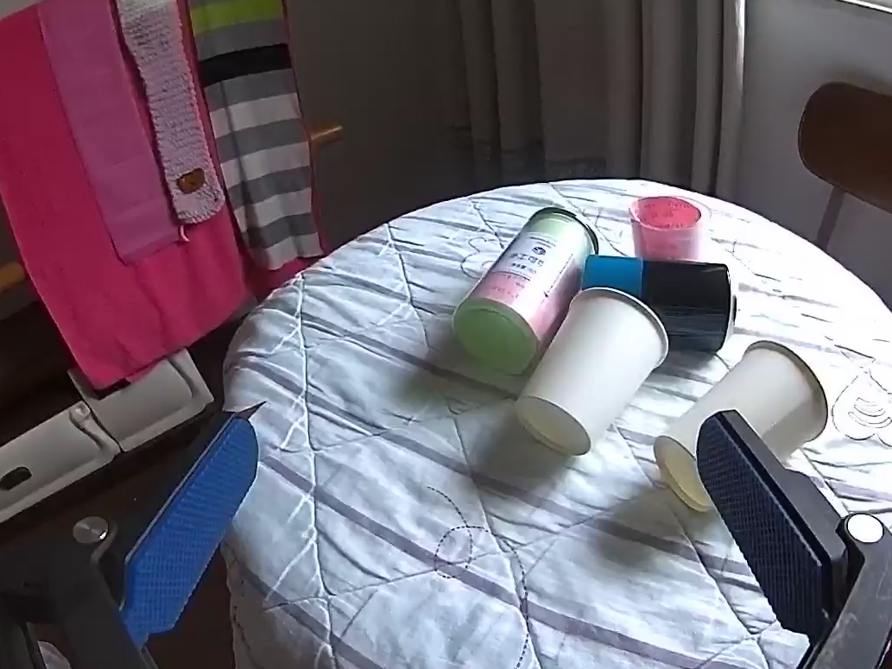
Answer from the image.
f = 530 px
Prompt: Of the two upright gridlines in a rule-of-thirds overlay, which one, right or left, is closer to the white paper cup at [607, 346]?
Response: right

Prompt: Would rotating the camera to the left push the pink cup at [669, 225] further from the centre of view?
Response: yes

Prompt: Sweeping a ruler's edge top-to-bottom across the picture, which object does it meet first, the pink cup at [669, 225] or the white paper cup at [607, 346]?
Response: the pink cup

